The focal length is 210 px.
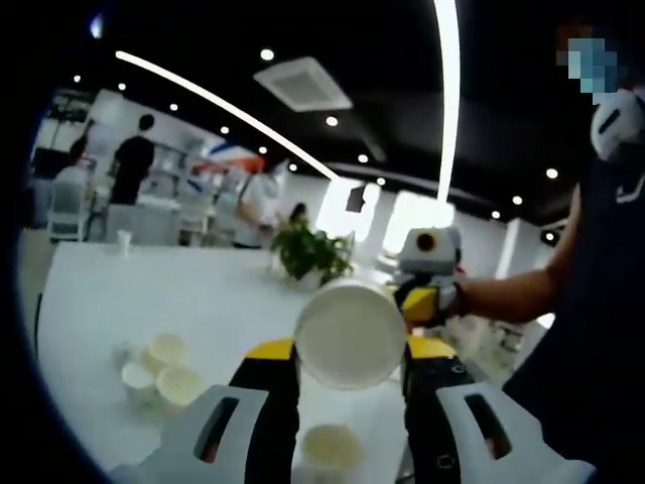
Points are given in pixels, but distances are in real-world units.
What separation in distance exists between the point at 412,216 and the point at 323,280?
4.899 m

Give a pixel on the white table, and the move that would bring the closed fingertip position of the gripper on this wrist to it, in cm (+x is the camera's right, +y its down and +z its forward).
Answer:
[202,304], offset (-41.3, 11.3, 39.2)

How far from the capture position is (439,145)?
3.053m

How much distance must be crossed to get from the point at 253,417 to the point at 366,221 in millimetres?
5910

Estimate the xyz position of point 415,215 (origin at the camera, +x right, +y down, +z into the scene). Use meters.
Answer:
(1.881, -0.862, 5.361)

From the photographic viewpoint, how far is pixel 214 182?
4.487 metres

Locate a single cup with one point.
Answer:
(124, 242)

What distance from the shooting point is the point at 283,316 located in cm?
65.3

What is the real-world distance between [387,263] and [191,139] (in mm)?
5063

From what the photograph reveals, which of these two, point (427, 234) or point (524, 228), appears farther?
point (524, 228)

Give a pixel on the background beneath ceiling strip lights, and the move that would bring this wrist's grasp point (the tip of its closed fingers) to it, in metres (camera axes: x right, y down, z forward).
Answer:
(408, 101), offset (0.829, -1.918, 2.055)

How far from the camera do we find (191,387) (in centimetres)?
18.0

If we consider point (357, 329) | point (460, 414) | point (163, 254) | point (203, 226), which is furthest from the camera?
point (203, 226)

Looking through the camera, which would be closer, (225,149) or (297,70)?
(297,70)

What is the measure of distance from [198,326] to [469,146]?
3638 millimetres

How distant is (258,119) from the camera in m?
3.686

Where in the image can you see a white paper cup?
[350, 335]

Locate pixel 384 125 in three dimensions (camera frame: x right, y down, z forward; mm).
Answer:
(657, -1976, 3020)

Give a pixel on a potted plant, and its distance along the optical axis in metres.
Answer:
[310,254], 0.878 metres

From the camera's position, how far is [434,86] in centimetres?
170.9

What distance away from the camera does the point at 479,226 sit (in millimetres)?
4678

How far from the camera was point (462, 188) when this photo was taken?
162.25 inches
